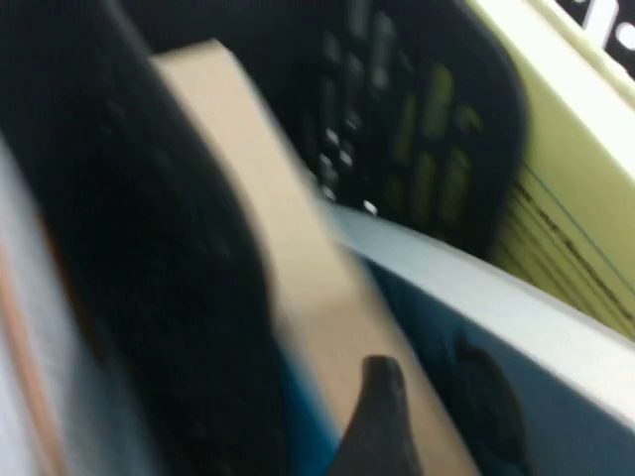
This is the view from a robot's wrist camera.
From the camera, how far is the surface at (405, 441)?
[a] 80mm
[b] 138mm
a
